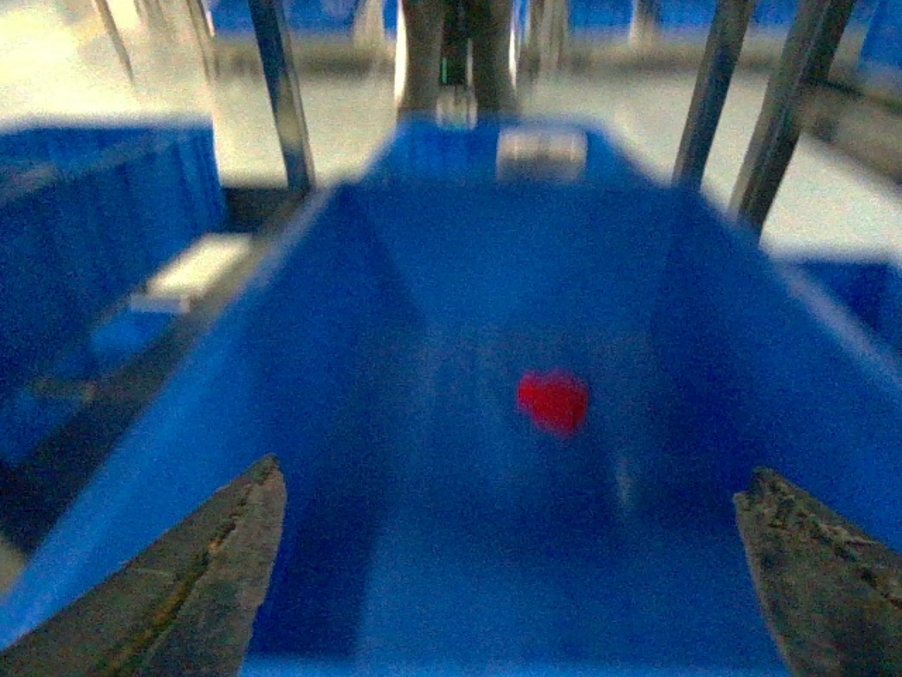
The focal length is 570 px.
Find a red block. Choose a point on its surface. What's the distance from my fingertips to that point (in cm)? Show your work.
Where the fingertips would meet: pixel (511, 478), depth ~ 10.1 cm
Red block: pixel (553, 398), depth ~ 48.4 cm
Forward = object depth - fingertip depth = 48.4 - 10.1 = 38.3 cm
Right of the fingertips ~ 6.9 cm
Down from the fingertips ~ 1.8 cm
Distance = sqrt(forward**2 + right**2 + down**2) = sqrt(38.3**2 + 6.9**2 + 1.8**2) = 39.0 cm
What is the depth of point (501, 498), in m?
0.432
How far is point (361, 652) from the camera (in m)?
0.331
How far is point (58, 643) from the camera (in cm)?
6.0
